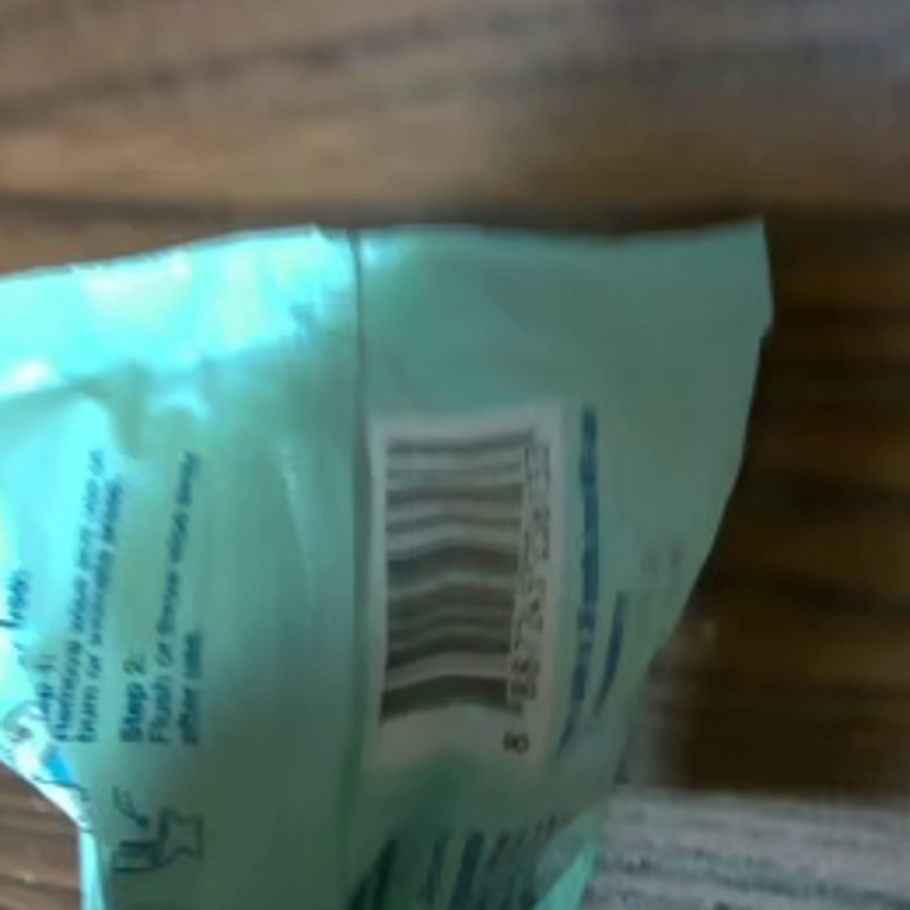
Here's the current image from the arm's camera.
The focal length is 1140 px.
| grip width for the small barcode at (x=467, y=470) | 1.3cm |
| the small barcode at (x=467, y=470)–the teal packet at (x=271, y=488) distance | 1.5cm |
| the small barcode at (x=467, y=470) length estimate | 2.1cm |
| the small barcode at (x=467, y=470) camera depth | 8.4cm |
